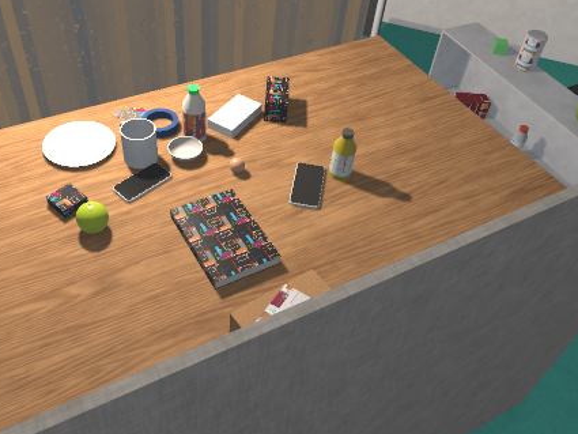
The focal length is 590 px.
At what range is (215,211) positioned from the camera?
1431 millimetres

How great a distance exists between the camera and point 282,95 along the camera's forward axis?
170.9cm

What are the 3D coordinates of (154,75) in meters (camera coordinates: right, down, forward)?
(-0.428, -0.449, 1.873)

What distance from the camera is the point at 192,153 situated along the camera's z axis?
1605mm

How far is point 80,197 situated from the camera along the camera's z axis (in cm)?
142.2

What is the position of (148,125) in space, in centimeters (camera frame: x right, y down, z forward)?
(-36.9, -23.9, 154.9)

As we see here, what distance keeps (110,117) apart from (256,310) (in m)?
0.824

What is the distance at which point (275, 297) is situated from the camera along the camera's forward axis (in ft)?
3.887

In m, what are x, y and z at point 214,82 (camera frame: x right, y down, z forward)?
(-0.234, -0.420, 1.850)

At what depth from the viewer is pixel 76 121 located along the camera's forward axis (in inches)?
64.43

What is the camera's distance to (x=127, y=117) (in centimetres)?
169.0

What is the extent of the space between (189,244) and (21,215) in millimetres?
420

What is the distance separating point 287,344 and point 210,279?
0.520m

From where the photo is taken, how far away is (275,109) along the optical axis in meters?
1.705

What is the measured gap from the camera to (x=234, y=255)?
134.3 cm
